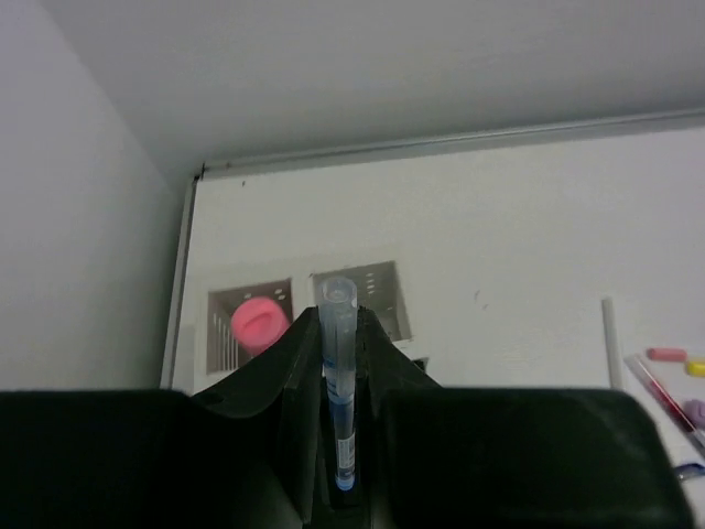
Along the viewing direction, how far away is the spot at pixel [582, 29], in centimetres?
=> 53.3 centimetres
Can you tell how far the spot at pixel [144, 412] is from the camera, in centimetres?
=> 3.3 centimetres
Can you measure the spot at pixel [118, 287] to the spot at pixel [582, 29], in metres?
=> 0.671 metres
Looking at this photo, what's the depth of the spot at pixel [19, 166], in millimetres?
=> 411 millimetres
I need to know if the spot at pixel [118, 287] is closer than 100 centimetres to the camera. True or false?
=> true
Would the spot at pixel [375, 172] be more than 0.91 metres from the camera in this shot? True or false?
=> false
